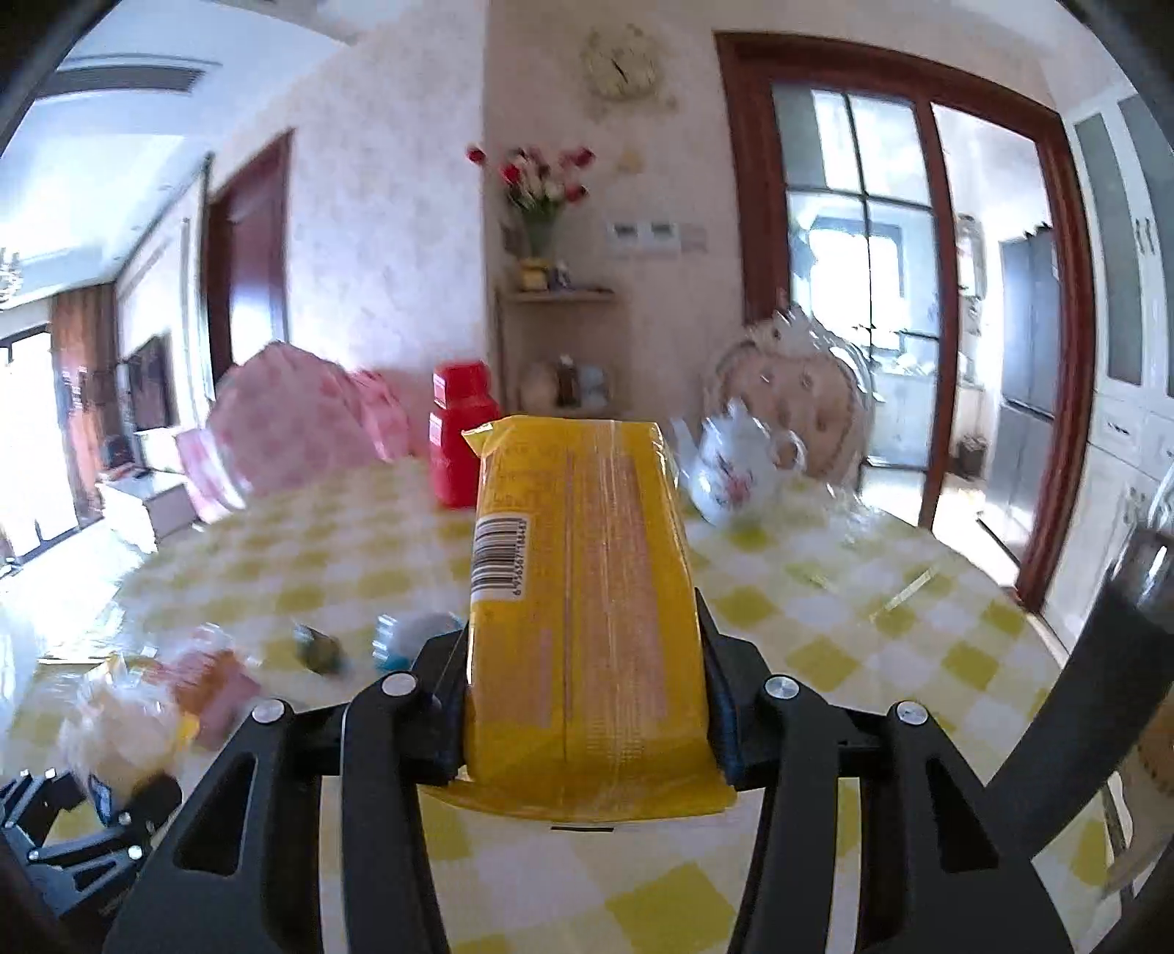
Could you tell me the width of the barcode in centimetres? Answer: 1.2 cm
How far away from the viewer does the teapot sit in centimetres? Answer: 57.0 cm
